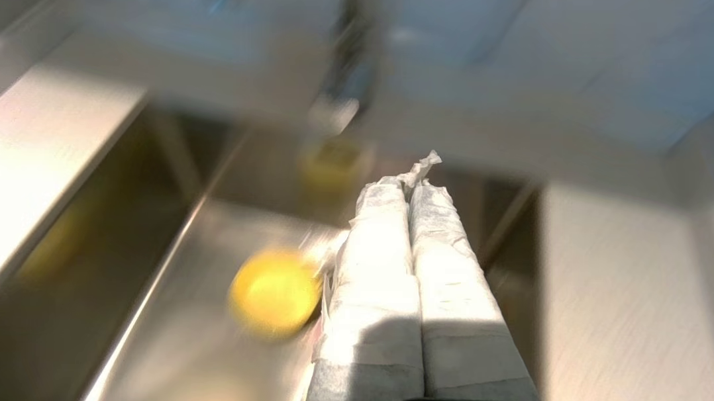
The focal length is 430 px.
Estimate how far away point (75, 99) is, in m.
0.51
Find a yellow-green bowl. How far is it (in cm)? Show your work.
Location: (275, 292)
Edge pixels: (237, 272), (314, 310)
Size in the image = sqrt((314 - 237)**2 + (310 - 272)**2) = 86 px
Real size ~ 12.0 cm
Distance = focal length * real size / size in the image = 430 * 12.0 / 86 = 60.0 cm
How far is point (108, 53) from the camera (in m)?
0.56
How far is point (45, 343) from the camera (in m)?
0.45
